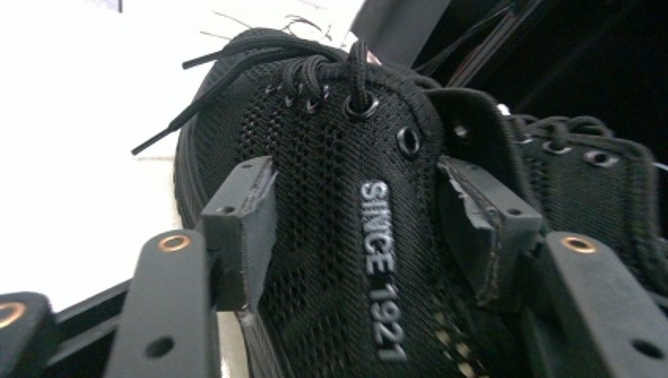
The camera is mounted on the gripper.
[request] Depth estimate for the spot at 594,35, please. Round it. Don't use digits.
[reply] Ninety centimetres.
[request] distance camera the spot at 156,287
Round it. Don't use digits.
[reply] Six centimetres.
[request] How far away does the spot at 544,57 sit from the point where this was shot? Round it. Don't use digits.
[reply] One hundred one centimetres.
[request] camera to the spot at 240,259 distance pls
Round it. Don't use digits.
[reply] Eight centimetres.
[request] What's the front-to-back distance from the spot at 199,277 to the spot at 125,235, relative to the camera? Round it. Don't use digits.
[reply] Twenty-five centimetres.
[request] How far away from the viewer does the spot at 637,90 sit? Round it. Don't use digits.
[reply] Eighty-five centimetres.
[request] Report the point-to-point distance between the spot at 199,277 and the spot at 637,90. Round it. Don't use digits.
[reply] One hundred fourteen centimetres.
